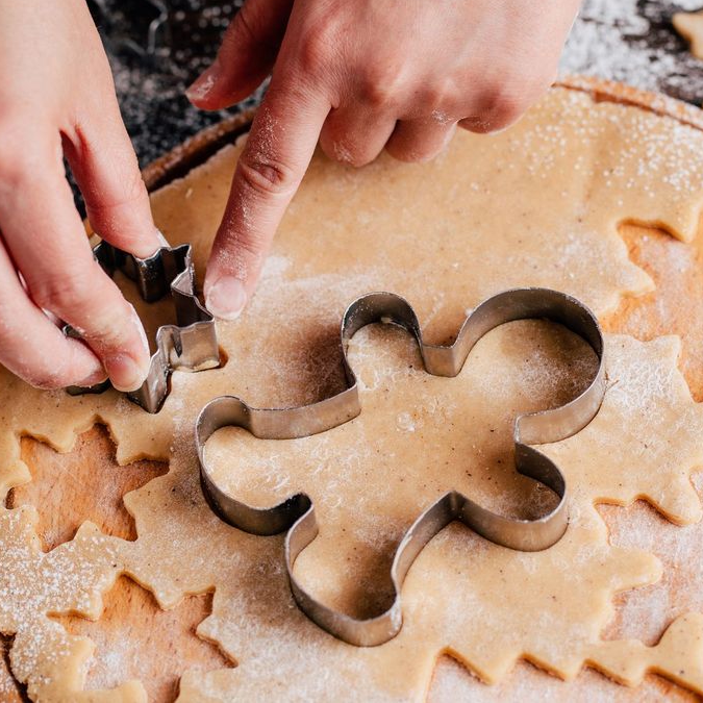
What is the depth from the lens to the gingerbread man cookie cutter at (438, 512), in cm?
83.4
